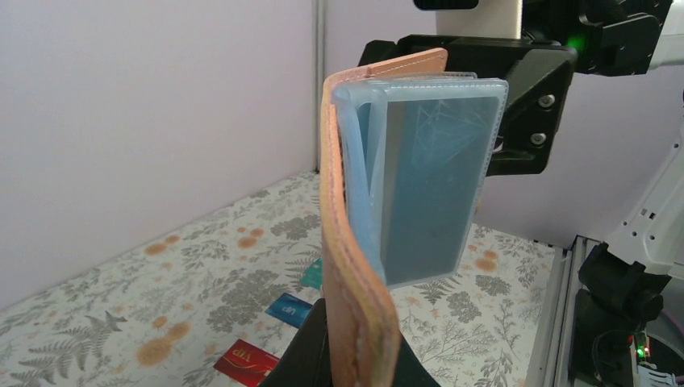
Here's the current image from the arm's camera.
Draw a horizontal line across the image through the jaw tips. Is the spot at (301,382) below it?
Yes

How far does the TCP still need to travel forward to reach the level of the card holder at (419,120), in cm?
3.9 centimetres

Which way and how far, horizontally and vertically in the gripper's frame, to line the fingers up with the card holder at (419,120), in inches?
Right by 0.9 inches and up by 1.8 inches

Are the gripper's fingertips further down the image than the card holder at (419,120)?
Yes

